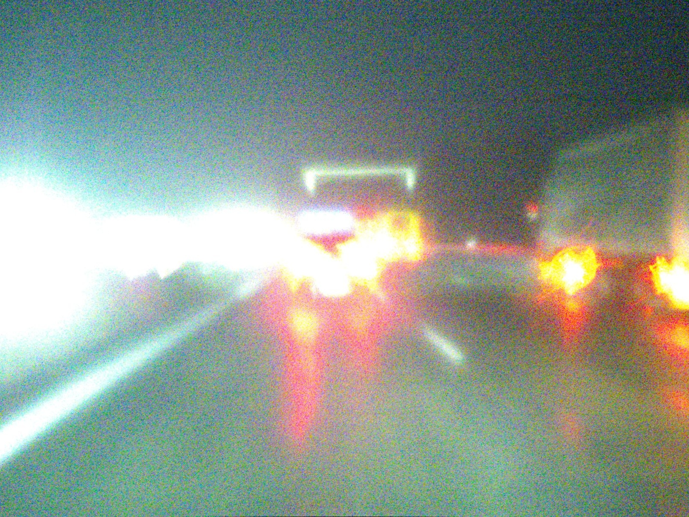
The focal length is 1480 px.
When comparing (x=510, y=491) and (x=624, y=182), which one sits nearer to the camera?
(x=510, y=491)

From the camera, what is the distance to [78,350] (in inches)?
709

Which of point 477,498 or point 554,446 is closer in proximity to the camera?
point 477,498

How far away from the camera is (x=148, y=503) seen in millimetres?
8538

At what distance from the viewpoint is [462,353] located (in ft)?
63.9

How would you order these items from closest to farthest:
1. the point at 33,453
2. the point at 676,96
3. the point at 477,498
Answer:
the point at 477,498 → the point at 33,453 → the point at 676,96

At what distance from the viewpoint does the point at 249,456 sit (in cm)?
1009

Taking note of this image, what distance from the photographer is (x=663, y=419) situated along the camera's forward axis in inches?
494

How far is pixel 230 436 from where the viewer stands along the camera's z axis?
11.0 metres

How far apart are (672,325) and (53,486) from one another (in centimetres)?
1931

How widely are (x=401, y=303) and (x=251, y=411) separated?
18370 mm

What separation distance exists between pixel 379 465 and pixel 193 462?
1.27m

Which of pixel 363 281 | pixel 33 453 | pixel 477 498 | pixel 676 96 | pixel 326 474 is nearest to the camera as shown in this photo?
pixel 477 498

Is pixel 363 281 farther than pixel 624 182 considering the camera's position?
Yes

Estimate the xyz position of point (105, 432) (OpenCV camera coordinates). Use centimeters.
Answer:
(-183, 133, 1132)

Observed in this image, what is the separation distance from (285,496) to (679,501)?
2.31 meters

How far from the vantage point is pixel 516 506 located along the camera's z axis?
8400mm

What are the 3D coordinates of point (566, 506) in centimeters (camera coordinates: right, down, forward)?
(129, 143, 859)

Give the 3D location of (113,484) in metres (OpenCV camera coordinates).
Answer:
(-1.40, 1.36, 8.94)

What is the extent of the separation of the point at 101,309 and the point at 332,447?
11472mm

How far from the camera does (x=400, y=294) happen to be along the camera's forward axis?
101ft

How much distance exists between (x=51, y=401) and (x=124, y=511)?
522 centimetres

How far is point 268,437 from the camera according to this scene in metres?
11.0
